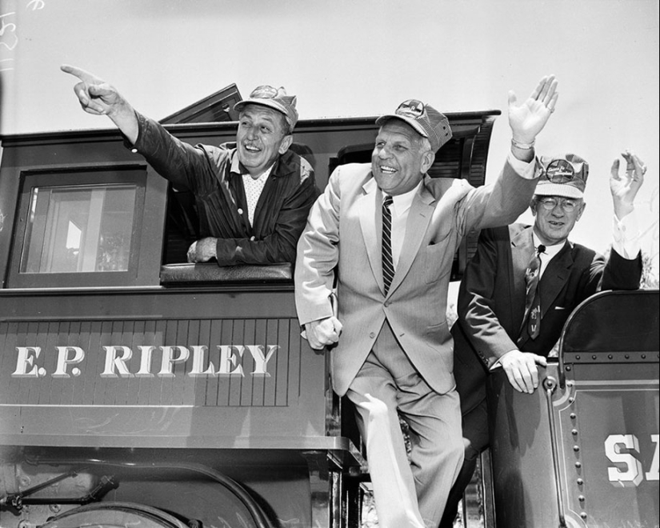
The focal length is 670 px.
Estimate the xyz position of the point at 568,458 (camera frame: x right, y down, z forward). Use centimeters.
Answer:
(78, 63, 217)

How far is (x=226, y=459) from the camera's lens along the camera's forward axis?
2389 millimetres

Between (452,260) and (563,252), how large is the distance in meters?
0.50

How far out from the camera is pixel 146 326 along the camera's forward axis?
95.1 inches

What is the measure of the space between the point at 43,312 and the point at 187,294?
1.84 feet

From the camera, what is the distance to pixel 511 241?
269 cm

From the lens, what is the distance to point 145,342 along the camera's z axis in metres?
2.40

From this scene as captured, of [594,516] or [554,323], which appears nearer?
[594,516]

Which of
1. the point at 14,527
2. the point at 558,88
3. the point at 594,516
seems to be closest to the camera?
the point at 594,516

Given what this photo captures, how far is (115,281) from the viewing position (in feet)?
8.13

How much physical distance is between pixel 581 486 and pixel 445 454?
439 millimetres

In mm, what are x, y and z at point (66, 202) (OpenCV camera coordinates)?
(-1042, -245, 2639)

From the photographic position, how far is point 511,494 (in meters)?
2.27

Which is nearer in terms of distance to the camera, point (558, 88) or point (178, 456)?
point (178, 456)

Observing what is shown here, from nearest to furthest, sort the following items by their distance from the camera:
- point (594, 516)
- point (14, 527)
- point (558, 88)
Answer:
point (594, 516) → point (14, 527) → point (558, 88)

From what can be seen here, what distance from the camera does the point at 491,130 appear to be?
267 centimetres

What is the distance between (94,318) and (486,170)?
1.72 m

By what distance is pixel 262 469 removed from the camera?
242 cm

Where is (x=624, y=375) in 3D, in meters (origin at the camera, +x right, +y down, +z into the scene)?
(0.98, 0.37, 2.21)

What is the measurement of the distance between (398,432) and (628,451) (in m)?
0.74

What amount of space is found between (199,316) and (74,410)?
0.55 m

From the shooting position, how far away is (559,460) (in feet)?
7.15

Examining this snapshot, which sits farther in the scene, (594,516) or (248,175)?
(248,175)
